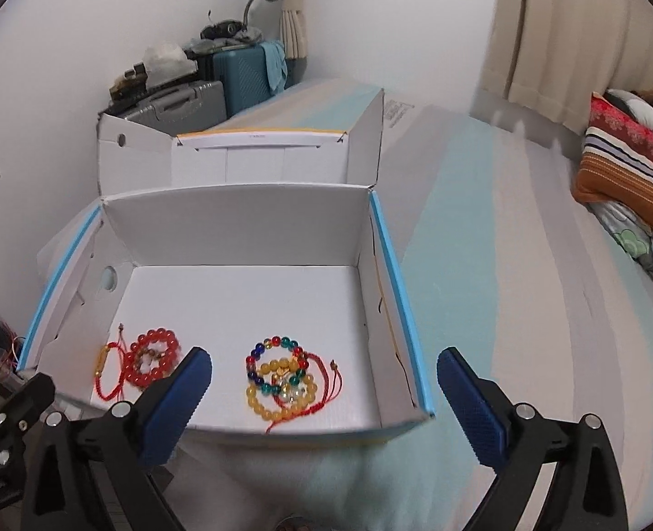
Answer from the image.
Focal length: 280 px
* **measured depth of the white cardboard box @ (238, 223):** 311 millimeters.
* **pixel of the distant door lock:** No distant door lock visible.
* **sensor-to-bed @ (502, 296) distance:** 350 millimeters.
